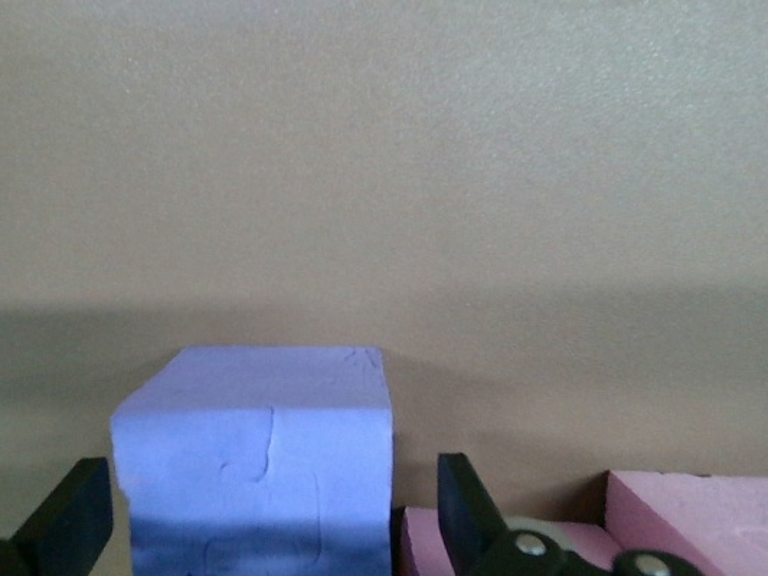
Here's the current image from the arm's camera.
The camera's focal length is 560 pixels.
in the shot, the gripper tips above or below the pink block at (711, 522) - Above.
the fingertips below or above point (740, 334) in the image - Below.
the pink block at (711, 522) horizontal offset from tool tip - Right: 11.6 cm.
